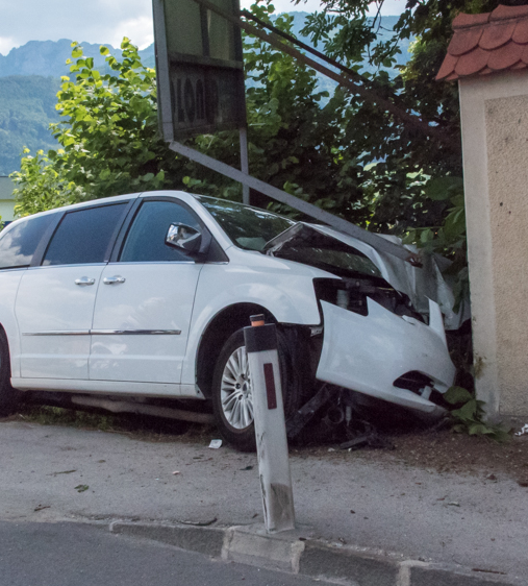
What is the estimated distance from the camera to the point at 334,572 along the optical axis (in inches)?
144

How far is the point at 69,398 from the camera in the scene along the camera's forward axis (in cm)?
742

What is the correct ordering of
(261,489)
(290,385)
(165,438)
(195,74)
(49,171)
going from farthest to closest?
(49,171), (195,74), (165,438), (290,385), (261,489)

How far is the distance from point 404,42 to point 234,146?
88.9 inches

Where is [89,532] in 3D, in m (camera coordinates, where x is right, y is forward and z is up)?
(-0.90, 4.35, -1.23)

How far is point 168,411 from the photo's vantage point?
21.2 ft

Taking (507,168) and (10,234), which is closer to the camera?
(507,168)

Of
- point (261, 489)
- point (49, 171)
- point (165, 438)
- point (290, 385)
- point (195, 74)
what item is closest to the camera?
point (261, 489)

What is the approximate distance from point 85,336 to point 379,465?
8.70 feet

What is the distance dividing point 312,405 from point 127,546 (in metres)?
1.71

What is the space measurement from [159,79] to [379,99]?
248cm

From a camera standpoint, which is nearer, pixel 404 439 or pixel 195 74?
pixel 404 439

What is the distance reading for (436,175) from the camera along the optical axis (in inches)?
324

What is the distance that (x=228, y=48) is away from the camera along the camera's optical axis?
29.4 ft

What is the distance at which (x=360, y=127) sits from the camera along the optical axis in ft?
30.0

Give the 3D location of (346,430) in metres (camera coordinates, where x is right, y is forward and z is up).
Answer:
(0.55, 5.68, -0.92)

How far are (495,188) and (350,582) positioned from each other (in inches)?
126

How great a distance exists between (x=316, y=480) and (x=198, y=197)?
102 inches

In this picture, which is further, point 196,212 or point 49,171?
point 49,171

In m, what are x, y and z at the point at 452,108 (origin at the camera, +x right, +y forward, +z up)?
(1.88, 8.42, 1.83)

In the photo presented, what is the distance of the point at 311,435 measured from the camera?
5733 mm

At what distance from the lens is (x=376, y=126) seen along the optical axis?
29.8ft

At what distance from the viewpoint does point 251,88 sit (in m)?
10.2
